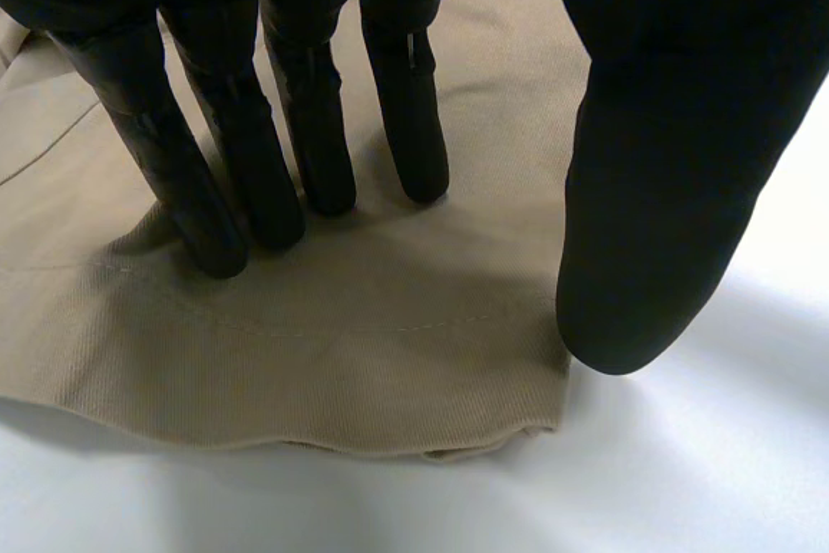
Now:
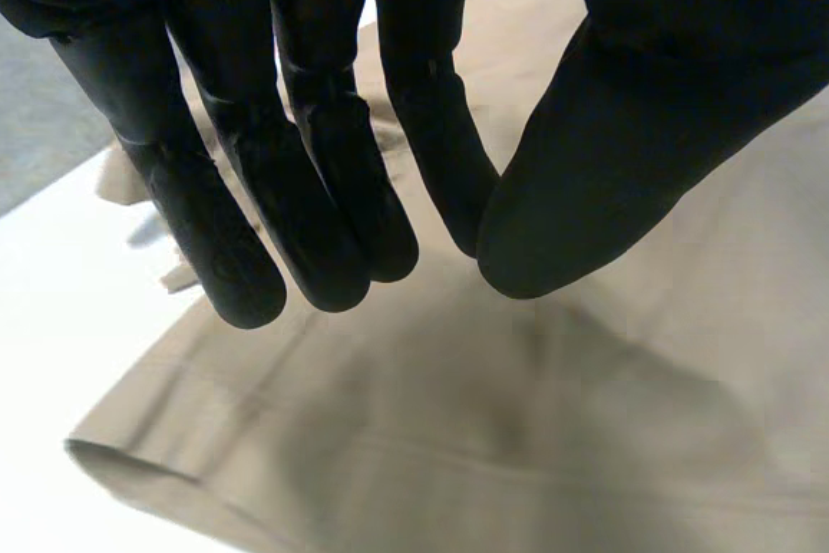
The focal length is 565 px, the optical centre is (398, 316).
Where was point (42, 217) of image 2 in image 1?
out of view
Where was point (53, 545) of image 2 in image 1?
out of view
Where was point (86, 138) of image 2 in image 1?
out of view
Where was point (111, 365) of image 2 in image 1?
out of view
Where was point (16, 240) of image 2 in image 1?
out of view
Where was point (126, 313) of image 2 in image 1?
out of view
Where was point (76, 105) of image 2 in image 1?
out of view
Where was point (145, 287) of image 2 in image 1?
out of view
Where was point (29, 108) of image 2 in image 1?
out of view
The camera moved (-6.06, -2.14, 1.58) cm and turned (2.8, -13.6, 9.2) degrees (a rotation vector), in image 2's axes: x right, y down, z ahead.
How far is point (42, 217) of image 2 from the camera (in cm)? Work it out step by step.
Match in image 1: out of view, so can't triangulate
Estimated depth ≈ 55.8 cm
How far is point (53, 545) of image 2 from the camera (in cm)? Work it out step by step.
Match in image 1: out of view, so can't triangulate
Estimated depth ≈ 19.4 cm
